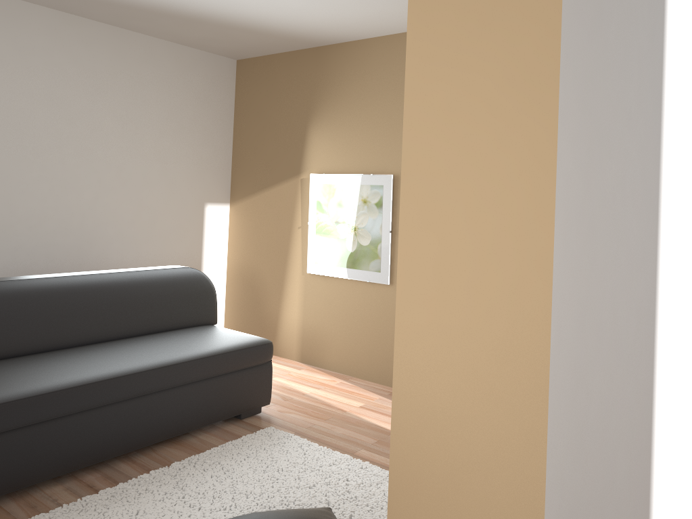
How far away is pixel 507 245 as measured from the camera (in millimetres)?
859

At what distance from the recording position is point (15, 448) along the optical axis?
105 inches

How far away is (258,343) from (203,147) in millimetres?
2243

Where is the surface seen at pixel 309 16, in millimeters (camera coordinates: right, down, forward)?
(-255, -1683, 3975)

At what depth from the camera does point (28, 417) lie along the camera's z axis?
2.65 metres

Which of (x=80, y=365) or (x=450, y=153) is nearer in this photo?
(x=450, y=153)

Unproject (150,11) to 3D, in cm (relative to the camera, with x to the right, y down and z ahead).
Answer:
(-138, -174, 402)

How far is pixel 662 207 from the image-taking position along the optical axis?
139 centimetres

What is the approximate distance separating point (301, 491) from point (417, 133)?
2.29 meters

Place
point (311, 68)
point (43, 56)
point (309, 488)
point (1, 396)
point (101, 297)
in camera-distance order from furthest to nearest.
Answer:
point (311, 68) > point (43, 56) > point (101, 297) > point (309, 488) > point (1, 396)

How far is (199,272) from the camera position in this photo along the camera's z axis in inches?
167

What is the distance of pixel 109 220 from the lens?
460 centimetres

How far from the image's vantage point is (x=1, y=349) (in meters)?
3.08

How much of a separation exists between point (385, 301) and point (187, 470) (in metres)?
1.97

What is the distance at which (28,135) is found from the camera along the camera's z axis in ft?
13.3

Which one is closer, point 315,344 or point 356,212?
point 356,212

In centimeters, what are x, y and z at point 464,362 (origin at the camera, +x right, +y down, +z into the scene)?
(18, 15, 91)

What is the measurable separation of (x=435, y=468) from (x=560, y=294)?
0.33m

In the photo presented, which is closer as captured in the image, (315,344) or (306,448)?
(306,448)

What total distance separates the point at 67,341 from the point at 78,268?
1262mm

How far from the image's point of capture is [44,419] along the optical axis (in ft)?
8.91

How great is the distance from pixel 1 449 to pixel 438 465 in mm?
2342

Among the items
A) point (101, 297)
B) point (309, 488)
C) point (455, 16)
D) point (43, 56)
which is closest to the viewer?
point (455, 16)
